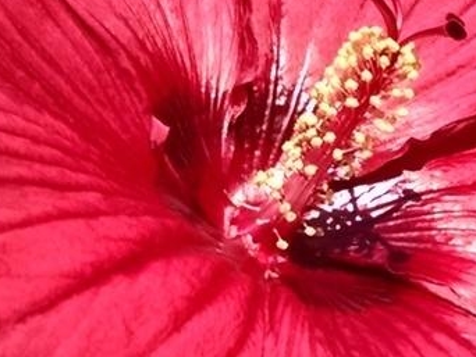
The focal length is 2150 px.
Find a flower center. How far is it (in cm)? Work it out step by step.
Location: (327, 142)
Edge pixels: (249, 246), (400, 43)
Apparent span = √((400 − 249)² + (246 − 43)²) = 253 px
Physical span ≈ 4.6 cm
Depth = focal length × physical span ÷ apparent span = 2150 × 4.6 ÷ 253 = 39.1 cm
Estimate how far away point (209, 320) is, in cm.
30.8
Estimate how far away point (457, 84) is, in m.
0.407
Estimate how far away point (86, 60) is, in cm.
32.4
